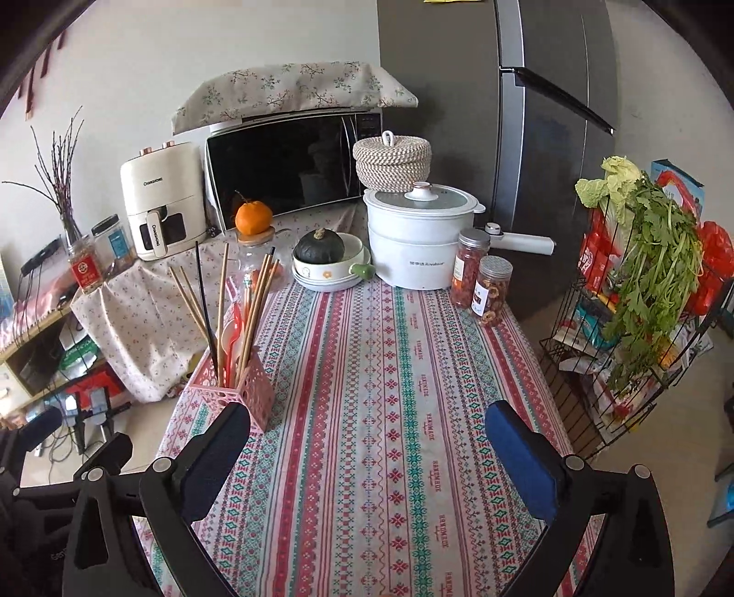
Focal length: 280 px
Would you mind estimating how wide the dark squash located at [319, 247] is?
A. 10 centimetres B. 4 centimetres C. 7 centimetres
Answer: A.
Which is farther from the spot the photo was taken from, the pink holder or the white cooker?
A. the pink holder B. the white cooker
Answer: B.
